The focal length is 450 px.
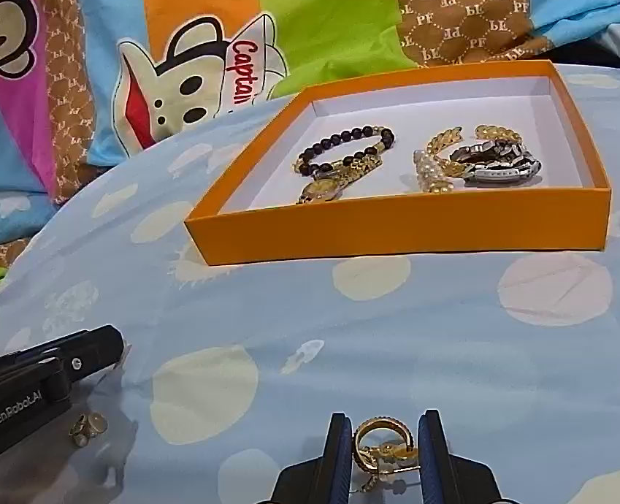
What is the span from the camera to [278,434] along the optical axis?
0.491ft

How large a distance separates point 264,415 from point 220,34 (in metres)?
0.44

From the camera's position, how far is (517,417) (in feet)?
0.41

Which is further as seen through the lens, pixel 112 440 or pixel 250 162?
pixel 250 162

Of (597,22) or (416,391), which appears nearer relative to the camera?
(416,391)

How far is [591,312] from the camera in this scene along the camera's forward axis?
0.472ft

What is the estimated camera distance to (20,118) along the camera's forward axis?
1.831 ft

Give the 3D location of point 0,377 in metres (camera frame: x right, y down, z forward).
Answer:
(-0.100, 0.034, 0.115)

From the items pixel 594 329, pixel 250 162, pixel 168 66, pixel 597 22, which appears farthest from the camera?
pixel 168 66

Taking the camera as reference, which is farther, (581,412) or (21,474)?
(21,474)

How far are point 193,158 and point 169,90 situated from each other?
13.2 cm

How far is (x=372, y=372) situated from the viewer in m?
0.16

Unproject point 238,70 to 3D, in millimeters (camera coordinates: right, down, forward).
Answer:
(-86, -206, 482)

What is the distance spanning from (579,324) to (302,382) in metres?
0.11

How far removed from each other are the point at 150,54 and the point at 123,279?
0.31 metres

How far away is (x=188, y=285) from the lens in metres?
0.25

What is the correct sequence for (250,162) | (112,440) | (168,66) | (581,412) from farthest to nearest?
1. (168,66)
2. (250,162)
3. (112,440)
4. (581,412)

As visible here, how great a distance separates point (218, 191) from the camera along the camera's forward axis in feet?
0.87

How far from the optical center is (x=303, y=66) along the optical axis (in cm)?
46.9

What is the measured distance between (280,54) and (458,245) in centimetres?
36.9

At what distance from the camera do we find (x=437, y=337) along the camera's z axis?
0.527 feet

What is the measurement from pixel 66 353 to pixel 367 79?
30.4cm

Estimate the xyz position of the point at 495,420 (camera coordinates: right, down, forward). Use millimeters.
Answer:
(57, 52, 125)
